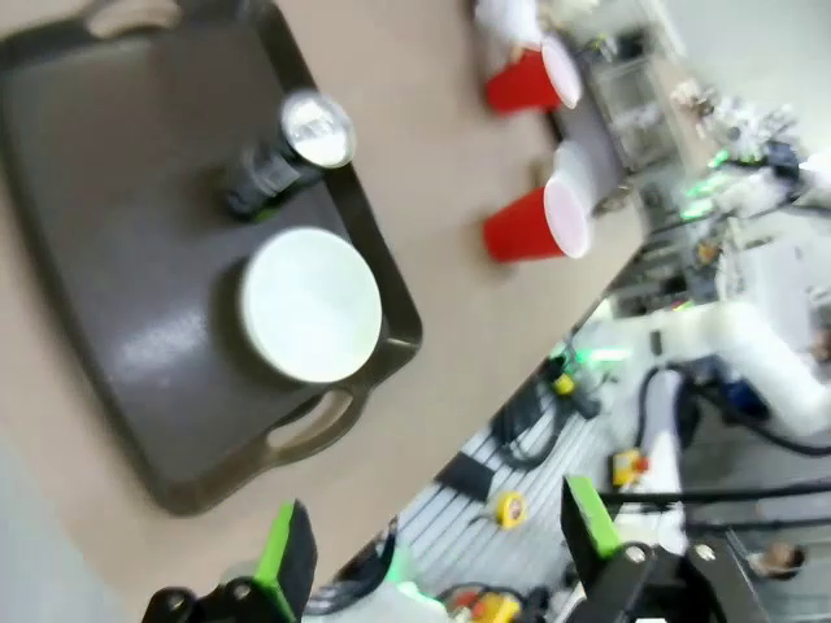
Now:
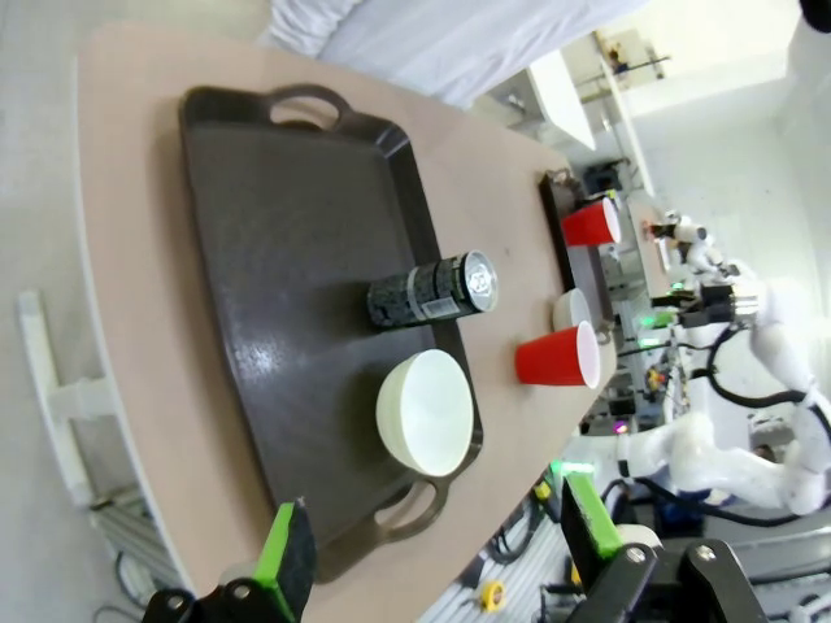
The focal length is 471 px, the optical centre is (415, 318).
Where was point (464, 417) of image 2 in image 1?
[366, 307]
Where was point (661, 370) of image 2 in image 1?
[710, 243]
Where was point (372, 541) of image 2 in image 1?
[253, 467]
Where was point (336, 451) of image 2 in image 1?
[203, 366]
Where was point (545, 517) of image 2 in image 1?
[576, 414]
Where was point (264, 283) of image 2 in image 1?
[92, 197]
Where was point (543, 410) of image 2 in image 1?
[534, 292]
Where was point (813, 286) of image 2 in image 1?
out of view
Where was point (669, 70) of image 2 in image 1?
out of view
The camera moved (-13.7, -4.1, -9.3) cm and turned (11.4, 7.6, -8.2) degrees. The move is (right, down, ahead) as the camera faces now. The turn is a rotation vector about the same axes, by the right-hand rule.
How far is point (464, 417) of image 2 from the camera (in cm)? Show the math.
In image 1: (366, 307)
Lens distortion: small
With the camera's turn undone = (366, 307) rotated by (-11.4, -7.6, 8.2) degrees = (296, 390)
Disparity in x = 296 − 464 = -168 px
Pixels from centre = 296 − 415 = -119 px
Depth = (focal length × move right − pixels from centre × move ahead) ÷ disparity = (471 × (-13.7) − (-119) × (-9.3)) ÷ (-168) = (-6452.7 − 1106.7) ÷ (-168) = -7559.4 ÷ (-168) = 45.0 cm
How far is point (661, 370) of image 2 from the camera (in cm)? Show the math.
In image 1: (710, 243)
Lens distortion: too large to triangulate
Depth by eye ≈ 241.3 cm
